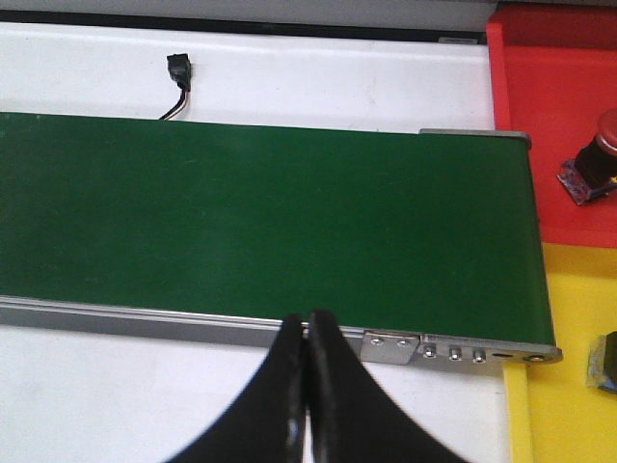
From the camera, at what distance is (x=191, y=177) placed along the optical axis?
34.1 cm

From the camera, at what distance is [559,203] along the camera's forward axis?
1.292 feet

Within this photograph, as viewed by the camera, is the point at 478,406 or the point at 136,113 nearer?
the point at 478,406

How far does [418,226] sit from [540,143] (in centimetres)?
18.7

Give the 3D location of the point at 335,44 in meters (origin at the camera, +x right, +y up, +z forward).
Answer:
(0.032, 0.182, 0.496)

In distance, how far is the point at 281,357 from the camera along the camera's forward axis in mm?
90

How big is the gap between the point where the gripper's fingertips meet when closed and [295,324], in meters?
0.015

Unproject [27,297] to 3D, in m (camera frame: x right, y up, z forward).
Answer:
(-0.176, -0.049, 0.303)

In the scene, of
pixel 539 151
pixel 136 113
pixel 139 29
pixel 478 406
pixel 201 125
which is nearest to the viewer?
pixel 478 406

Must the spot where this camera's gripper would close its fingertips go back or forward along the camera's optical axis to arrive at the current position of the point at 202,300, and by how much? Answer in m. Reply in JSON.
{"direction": "forward", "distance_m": 0.180}

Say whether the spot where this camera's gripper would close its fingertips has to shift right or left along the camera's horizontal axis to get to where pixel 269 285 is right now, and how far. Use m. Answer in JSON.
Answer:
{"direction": "left", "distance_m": 0.026}

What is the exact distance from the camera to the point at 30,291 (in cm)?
30.5

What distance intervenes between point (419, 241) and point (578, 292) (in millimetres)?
142

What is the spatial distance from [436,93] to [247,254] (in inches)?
10.34

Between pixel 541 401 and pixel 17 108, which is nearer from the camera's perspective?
pixel 541 401

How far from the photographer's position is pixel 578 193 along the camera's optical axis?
1.256ft

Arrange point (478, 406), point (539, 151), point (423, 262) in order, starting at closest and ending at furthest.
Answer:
point (423, 262) < point (478, 406) < point (539, 151)

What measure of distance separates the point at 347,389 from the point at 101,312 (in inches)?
10.30

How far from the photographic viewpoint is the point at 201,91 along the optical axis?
473 millimetres

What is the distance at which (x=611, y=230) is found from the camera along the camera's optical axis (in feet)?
1.246

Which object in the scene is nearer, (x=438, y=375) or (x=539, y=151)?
(x=438, y=375)

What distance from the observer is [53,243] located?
32.1cm

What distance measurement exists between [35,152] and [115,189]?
0.246 ft

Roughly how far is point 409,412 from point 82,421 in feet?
0.737

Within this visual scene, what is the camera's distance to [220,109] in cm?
46.1

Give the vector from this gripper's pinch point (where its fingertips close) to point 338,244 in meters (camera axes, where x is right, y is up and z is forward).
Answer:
(0.019, 0.016, 0.194)

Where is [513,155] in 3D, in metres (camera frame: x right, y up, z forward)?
(0.146, 0.045, 0.336)
